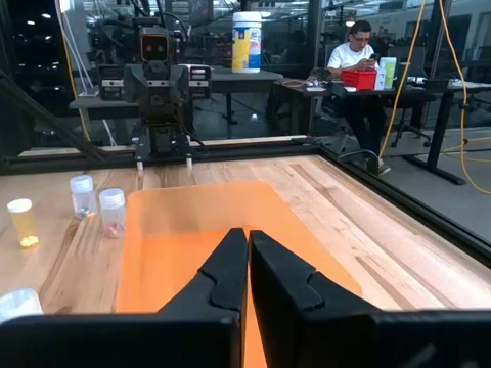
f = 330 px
[request] You're trying to reach the bottle near (113, 195). Move left or right?
[reply] Left.
[request] Forward distance along the gripper's pointing direction, fingertips to the bottle near (113, 195)?
[reply] Roughly 31.6cm.
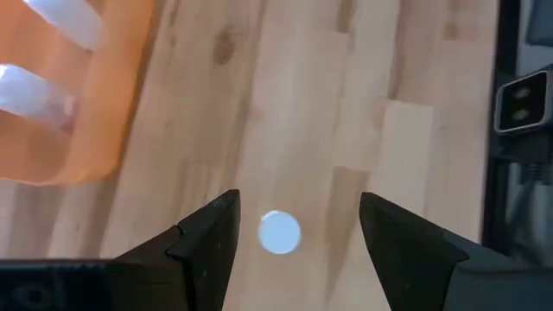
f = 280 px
[request] You're trying to reach the bottle near (70, 14). Move left or right?
[reply] Left.
[request] Forward distance along the gripper's pointing direction, fingertips to the bottle near (70, 14)?
[reply] Roughly 13.7cm.
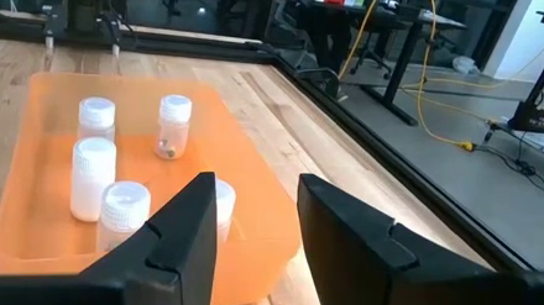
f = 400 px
[request] You're trying to reach the pill bottle near (174, 104). Move left or right?
[reply] Left.
[request] Forward distance along the gripper's pointing direction, fingertips to the cap near (127, 198)?
[reply] Roughly 12.7cm.
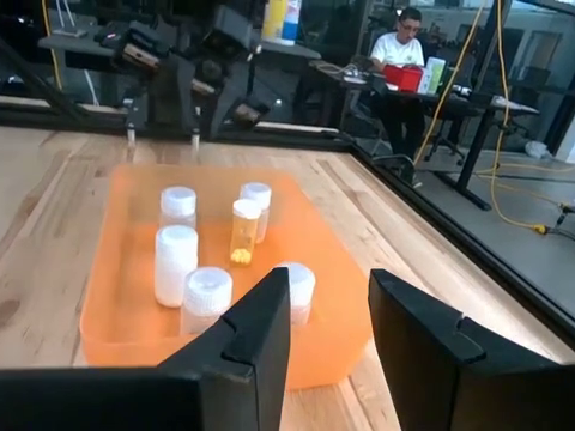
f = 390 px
[request] You're trying to reach the translucent bottle near (247, 211). Move left or right?
[reply] Left.
[request] Forward distance along the gripper's pointing direction, fingertips to the translucent bottle near (247, 211)?
[reply] Roughly 25.7cm.
